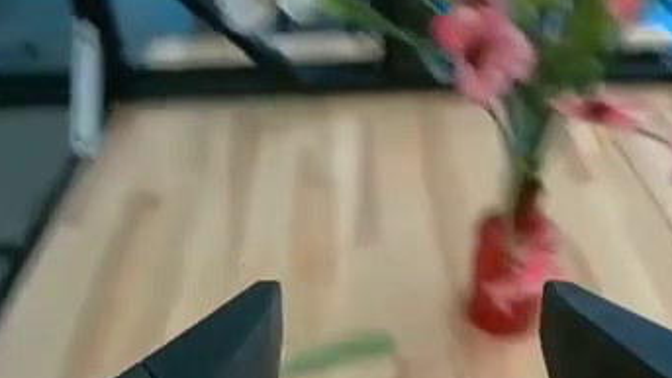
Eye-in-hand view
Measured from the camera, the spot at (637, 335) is 8 cm away.
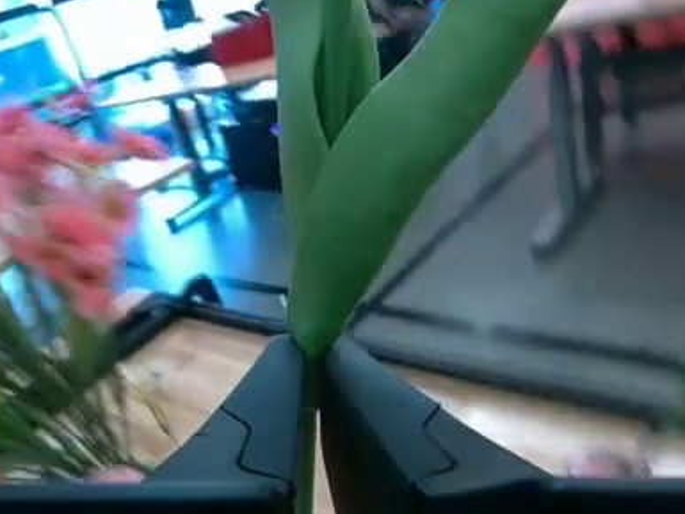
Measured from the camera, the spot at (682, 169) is 267 cm away.
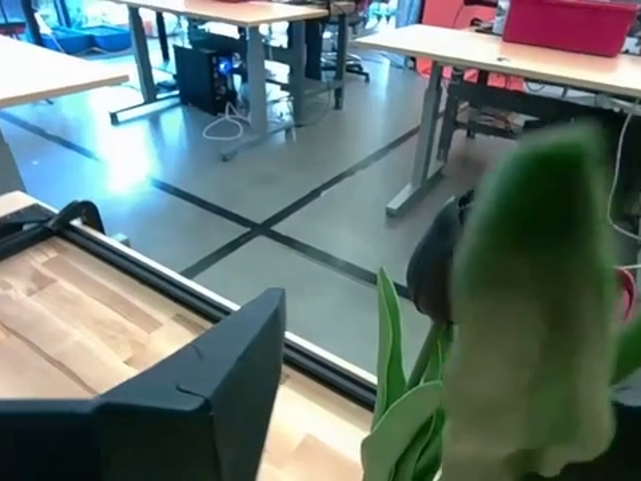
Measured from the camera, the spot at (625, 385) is 6 cm away.
